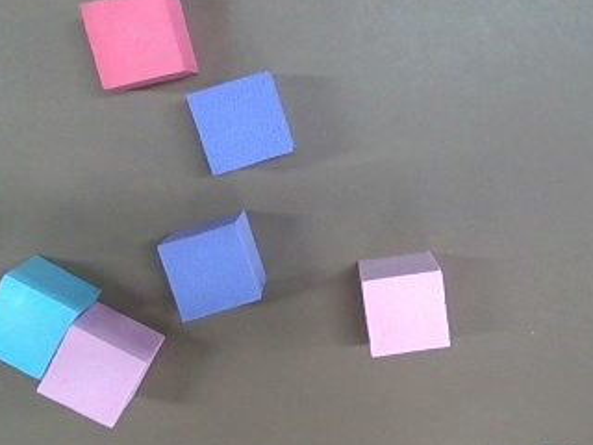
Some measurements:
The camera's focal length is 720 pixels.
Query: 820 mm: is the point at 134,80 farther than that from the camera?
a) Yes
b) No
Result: b)
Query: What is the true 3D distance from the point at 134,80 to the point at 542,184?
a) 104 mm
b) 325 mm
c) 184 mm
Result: b)
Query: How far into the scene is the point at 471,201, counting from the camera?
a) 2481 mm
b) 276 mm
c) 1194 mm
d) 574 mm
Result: d)
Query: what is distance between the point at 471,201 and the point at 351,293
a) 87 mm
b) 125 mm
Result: b)
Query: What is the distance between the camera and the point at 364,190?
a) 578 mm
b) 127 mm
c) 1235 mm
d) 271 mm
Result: a)
